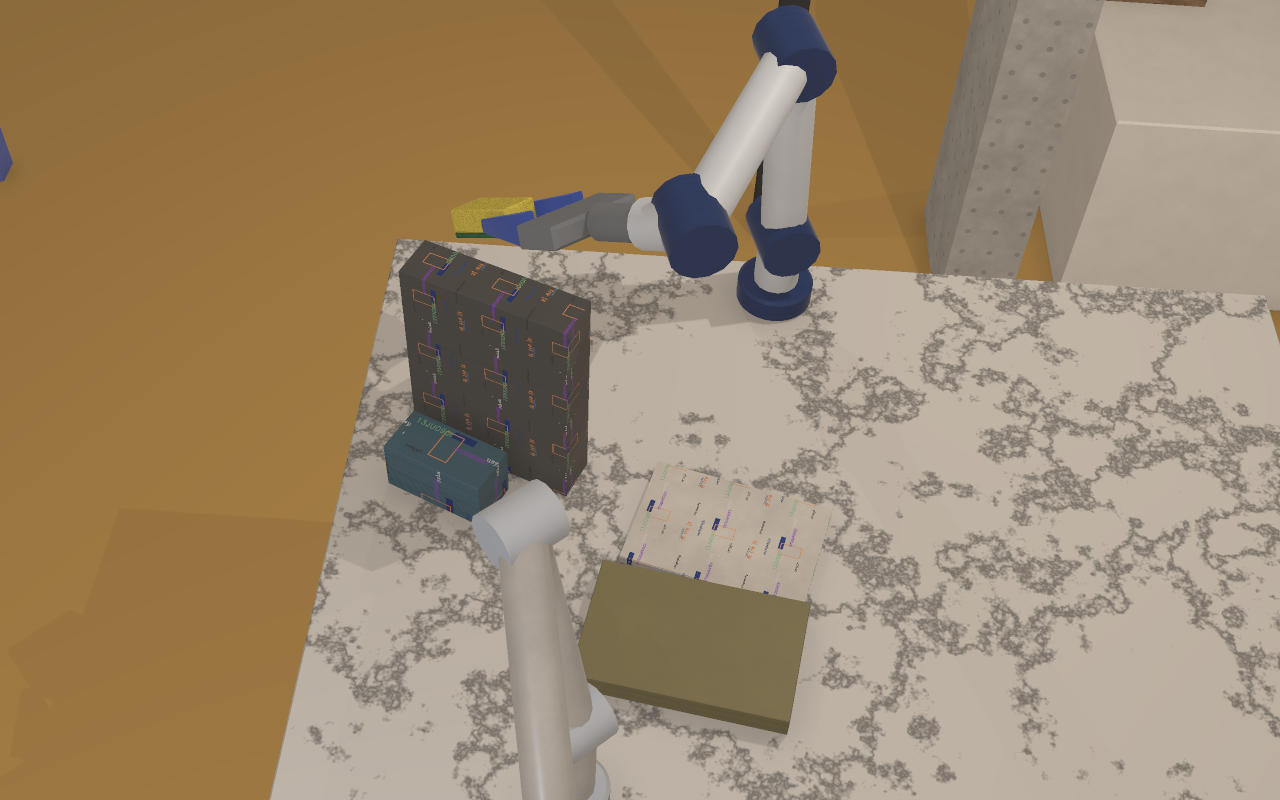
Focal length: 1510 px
[INFO] the box @ x=446, y=466 camera range: 173 cm.
[INFO] sensor-to-point x=778, y=292 distance: 198 cm.
[INFO] camera-to-point x=390, y=292 distance: 200 cm.
